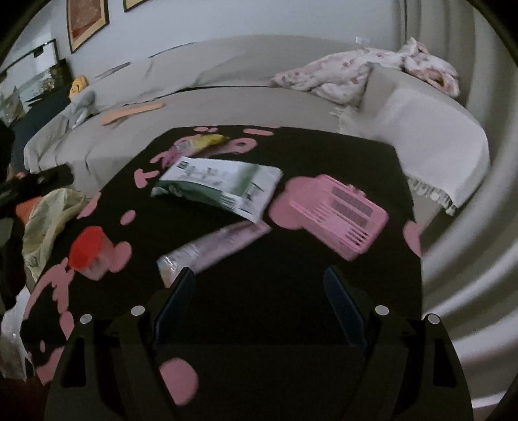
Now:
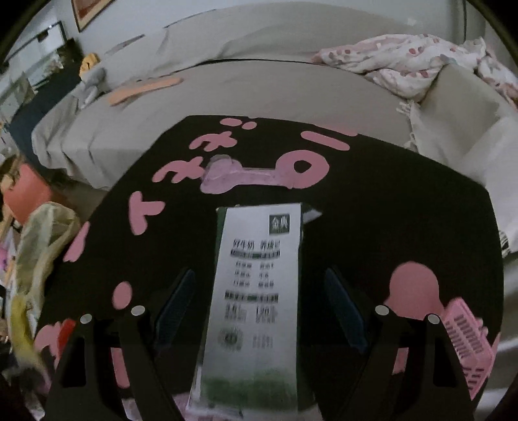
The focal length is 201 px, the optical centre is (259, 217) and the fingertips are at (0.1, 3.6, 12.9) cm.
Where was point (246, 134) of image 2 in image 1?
[210, 134]
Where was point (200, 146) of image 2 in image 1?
[181, 143]
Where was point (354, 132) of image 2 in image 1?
[278, 126]
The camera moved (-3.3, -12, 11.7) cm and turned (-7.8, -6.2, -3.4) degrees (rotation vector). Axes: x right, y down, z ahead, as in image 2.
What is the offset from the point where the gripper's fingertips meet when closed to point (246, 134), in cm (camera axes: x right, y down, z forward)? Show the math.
In image 1: (210, 134)
Lens distortion: too large to triangulate
Estimated depth ≈ 25.5 cm
Right of the camera ≈ -1.8 cm
Down from the camera ≈ -11.2 cm
From the fingertips = (right, down, depth) - fingertips = (-1.8, -11.2, 25.5) - (0.1, 3.6, 12.9) = (-1.9, -14.8, 12.6) cm
If I closed now, would that point be between the fingertips? no
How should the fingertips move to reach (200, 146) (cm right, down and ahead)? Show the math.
In image 1: (181, 143)
Lens distortion: too large to triangulate
Estimated depth ≈ 25.7 cm
Right of the camera ≈ -8.2 cm
Down from the camera ≈ -9.8 cm
From the fingertips = (right, down, depth) - fingertips = (-8.2, -9.8, 25.7) - (0.1, 3.6, 12.9) = (-8.3, -13.4, 12.8) cm
If I closed now, would that point be between the fingertips? no
